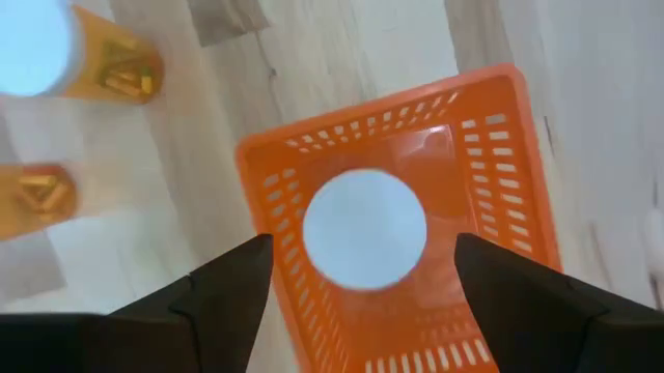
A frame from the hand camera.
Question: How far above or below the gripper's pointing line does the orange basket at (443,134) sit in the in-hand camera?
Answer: 2.0 centimeters up

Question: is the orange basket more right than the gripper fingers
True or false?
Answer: true

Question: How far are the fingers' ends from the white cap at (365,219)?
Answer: 1.2 centimeters

